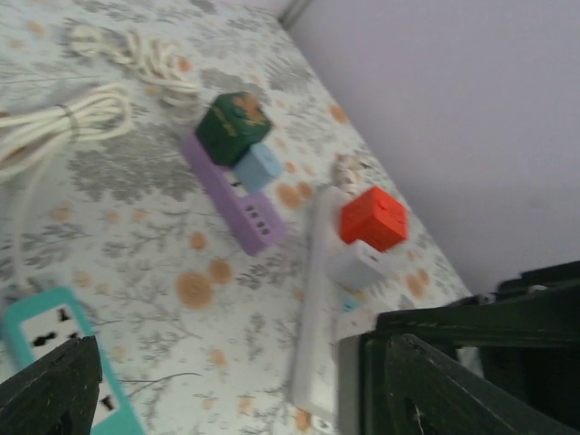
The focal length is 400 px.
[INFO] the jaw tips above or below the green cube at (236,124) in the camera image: below
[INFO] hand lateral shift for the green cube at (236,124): left: 4 millimetres
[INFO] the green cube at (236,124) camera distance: 404 millimetres
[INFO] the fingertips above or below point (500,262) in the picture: below
